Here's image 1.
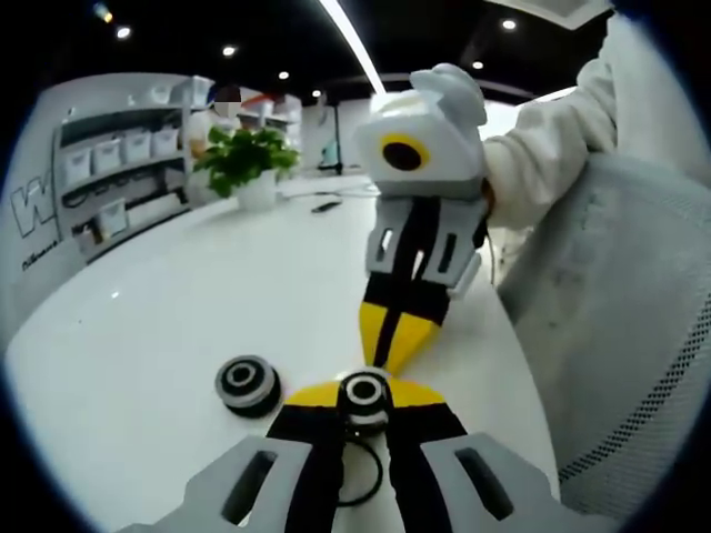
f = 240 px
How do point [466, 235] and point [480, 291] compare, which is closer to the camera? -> point [466, 235]
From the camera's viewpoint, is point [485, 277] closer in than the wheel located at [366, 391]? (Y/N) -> N
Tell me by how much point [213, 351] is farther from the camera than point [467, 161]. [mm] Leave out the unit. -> 55
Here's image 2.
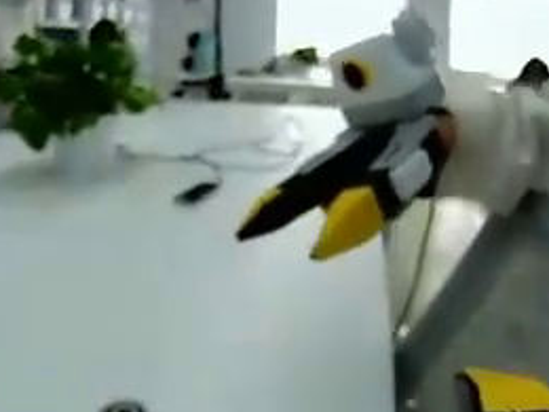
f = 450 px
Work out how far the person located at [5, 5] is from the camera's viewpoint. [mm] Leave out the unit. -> 1307
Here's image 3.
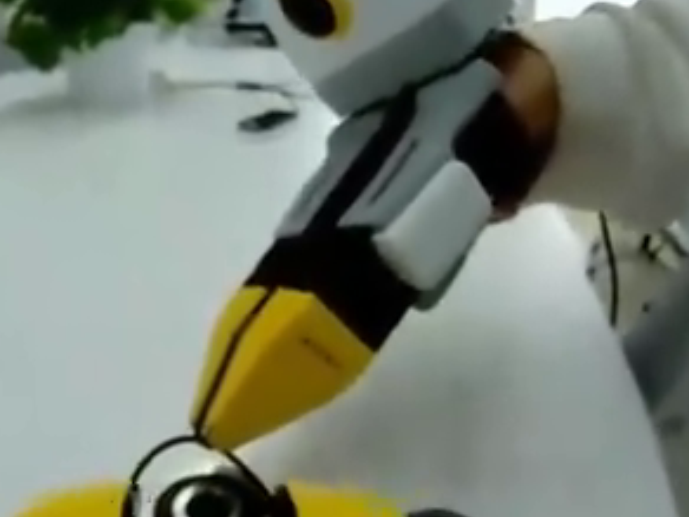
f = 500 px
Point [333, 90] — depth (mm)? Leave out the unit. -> 179
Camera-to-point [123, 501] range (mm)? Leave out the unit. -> 89
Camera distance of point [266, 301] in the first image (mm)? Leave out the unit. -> 234
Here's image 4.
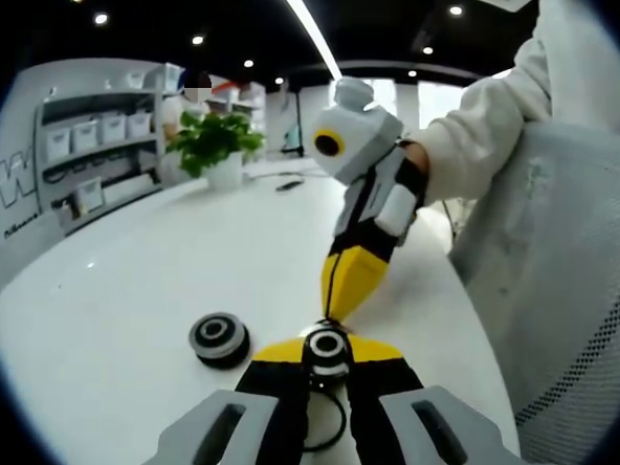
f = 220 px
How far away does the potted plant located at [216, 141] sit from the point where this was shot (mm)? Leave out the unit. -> 644
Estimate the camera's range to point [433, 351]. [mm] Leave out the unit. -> 119
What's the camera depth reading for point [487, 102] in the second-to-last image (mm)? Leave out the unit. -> 135
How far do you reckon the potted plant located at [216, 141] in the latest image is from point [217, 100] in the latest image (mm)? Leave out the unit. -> 2880
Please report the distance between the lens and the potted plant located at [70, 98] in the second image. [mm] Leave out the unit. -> 782
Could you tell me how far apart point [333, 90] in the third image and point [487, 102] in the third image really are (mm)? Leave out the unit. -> 65
